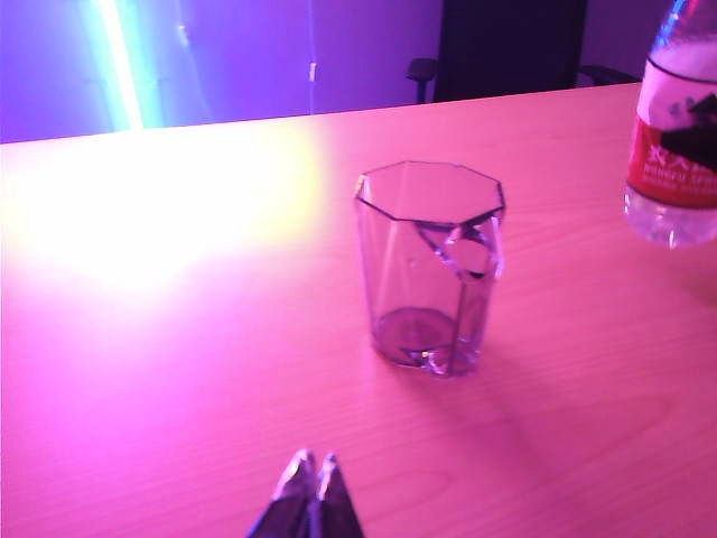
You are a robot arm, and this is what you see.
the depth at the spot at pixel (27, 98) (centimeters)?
Depth: 153 cm.
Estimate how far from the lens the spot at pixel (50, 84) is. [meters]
That's 1.54 m.
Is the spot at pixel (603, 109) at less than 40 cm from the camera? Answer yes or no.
No.
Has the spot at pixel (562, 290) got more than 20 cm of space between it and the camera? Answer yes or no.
Yes.
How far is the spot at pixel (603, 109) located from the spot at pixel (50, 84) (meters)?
roughly 1.55 m
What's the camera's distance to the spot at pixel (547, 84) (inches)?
It's 66 in away.
